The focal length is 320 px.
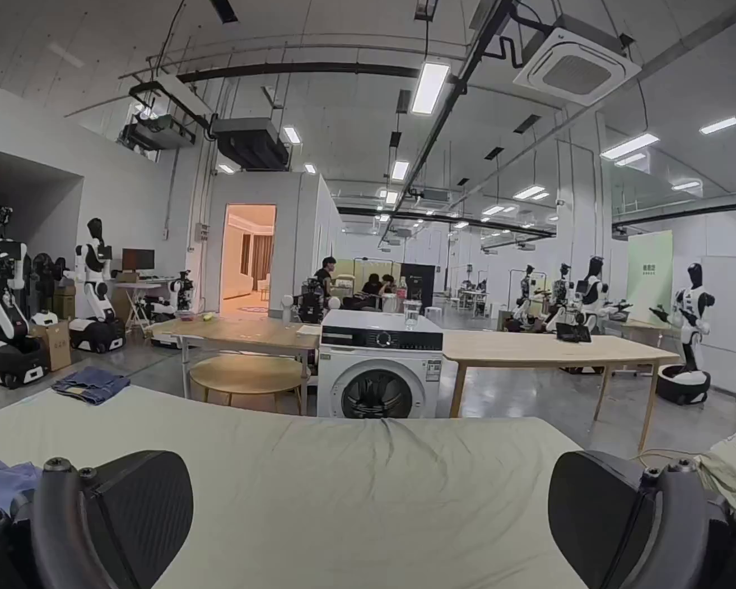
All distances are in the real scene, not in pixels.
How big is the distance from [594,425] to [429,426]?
6.879 ft

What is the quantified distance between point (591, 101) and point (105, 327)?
20.188 ft

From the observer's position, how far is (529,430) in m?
1.015

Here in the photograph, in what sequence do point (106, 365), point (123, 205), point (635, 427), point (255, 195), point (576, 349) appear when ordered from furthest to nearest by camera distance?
1. point (255, 195)
2. point (123, 205)
3. point (106, 365)
4. point (635, 427)
5. point (576, 349)

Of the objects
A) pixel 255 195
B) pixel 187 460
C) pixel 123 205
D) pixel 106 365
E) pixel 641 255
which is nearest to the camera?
pixel 187 460

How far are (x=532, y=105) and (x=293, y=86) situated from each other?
5350 mm

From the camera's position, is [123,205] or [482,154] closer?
[123,205]

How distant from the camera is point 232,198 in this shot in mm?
6226

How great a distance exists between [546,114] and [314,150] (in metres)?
6.092

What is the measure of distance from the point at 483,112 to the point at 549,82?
459.3cm

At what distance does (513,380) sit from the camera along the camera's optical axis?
3.597m

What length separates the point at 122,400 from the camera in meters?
0.909

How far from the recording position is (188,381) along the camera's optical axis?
1.792 metres

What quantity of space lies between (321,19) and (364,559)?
15.730 ft

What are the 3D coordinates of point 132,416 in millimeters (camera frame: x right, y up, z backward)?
(-793, -407, -829)

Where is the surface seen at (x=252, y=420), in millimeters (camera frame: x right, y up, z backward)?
(-399, -435, -1002)

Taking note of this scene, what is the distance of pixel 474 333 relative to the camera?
207.2 centimetres

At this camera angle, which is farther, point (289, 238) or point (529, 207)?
point (529, 207)

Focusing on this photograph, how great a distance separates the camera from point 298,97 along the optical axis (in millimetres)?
6401

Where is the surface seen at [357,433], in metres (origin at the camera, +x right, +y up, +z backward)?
(-0.036, -0.457, -0.984)

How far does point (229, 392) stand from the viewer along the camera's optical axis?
5.059 feet

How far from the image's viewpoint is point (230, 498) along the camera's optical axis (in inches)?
22.90

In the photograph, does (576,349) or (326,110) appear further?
(326,110)
